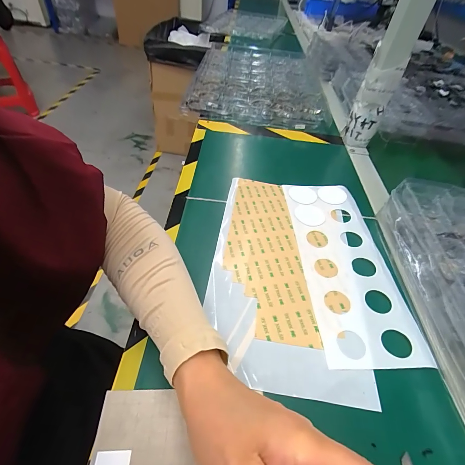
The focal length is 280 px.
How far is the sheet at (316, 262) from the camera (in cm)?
35.5
